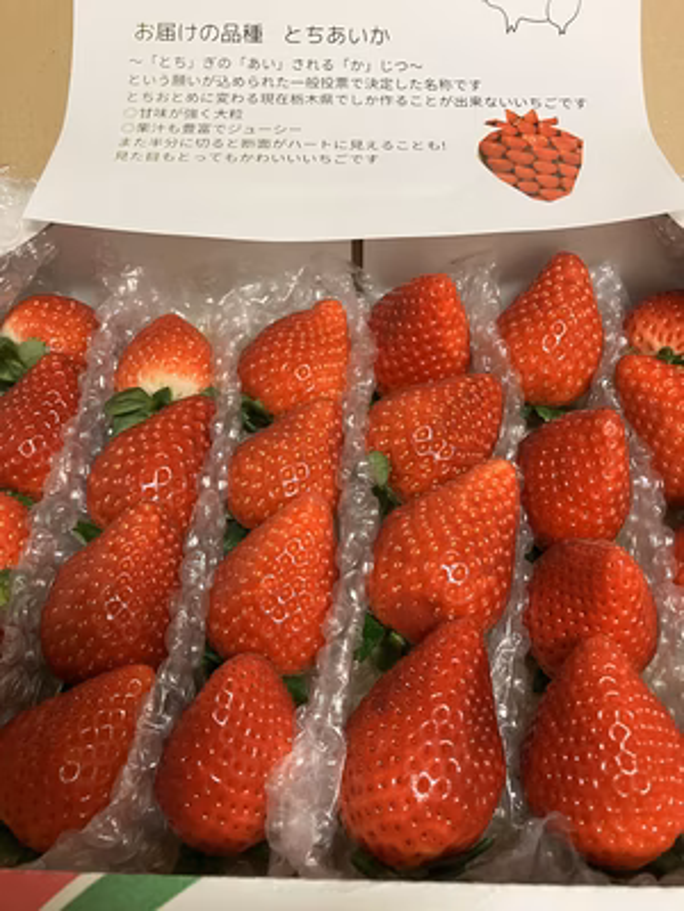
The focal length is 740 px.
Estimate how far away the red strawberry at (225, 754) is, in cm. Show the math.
Endpoints: (257, 655), (197, 849)
Physical size ~ 5.6 cm
Size in the image = sqrt((257 - 197)**2 + (849 - 655)**2) = 203 px
Depth = focal length * physical size / size in the image = 740 * 5.6 / 203 = 20.4 cm
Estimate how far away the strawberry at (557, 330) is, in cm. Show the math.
Endpoints: (558, 254), (558, 407)
Physical size ~ 5.6 cm
Size in the image = 407 - 254 = 153 px
Depth = focal length * physical size / size in the image = 740 * 5.6 / 153 = 27.1 cm
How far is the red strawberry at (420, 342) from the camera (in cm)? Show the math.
Endpoints: (421, 275), (420, 384)
Physical size ~ 4.1 cm
Size in the image = sqrt((421 - 420)**2 + (384 - 275)**2) = 109 px
Depth = focal length * physical size / size in the image = 740 * 4.1 / 109 = 27.8 cm
